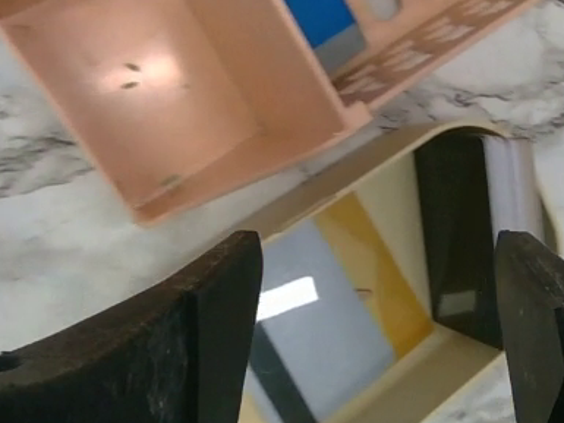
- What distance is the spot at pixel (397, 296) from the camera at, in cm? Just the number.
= 28.5
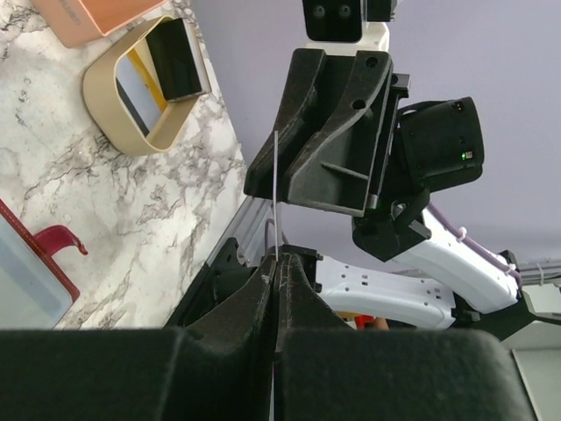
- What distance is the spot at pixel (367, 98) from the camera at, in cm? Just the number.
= 21.6
